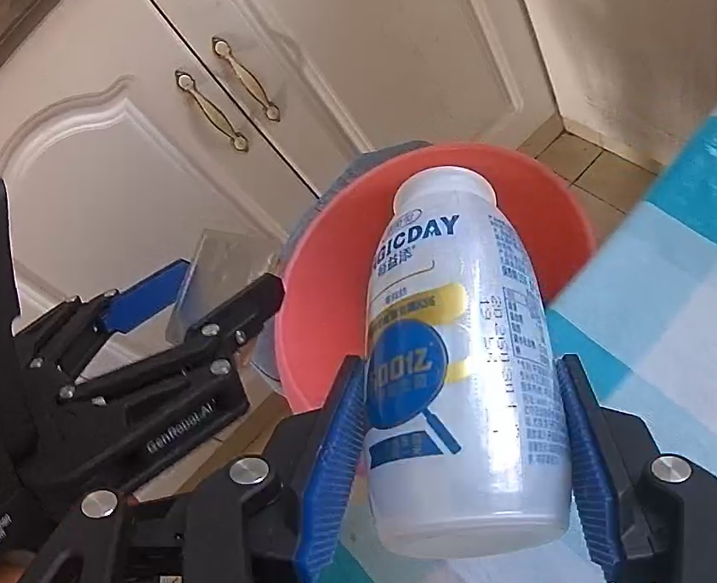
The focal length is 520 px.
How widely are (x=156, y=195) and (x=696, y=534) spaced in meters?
0.612

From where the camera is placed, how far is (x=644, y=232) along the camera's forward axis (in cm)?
17.2

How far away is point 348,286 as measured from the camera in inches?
15.89

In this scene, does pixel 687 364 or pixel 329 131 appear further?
pixel 329 131

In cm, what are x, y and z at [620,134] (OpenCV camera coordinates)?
(40.8, -24.7, 72.5)

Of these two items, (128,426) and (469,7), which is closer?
(128,426)

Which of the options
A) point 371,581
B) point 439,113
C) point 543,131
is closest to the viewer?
point 371,581

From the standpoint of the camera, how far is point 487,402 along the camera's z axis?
0.089 meters

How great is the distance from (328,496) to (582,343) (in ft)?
0.386

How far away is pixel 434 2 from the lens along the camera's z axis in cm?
60.4

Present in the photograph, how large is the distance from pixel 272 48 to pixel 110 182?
0.779 ft

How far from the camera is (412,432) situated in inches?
3.70

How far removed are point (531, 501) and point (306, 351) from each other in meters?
0.287

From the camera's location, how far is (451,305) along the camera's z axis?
0.101m

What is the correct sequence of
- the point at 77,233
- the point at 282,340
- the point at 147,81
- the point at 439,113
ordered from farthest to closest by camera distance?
the point at 439,113
the point at 77,233
the point at 147,81
the point at 282,340

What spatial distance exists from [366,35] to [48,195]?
423 mm

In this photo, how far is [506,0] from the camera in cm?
65.0

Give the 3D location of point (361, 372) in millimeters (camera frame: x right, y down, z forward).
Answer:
(0, 18, 114)

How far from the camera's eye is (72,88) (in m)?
0.457

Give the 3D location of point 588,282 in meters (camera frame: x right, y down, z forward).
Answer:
(0.082, -0.002, 0.175)

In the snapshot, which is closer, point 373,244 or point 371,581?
point 371,581

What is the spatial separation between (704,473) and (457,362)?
1.89 inches

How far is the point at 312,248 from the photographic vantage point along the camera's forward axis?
37.5 cm
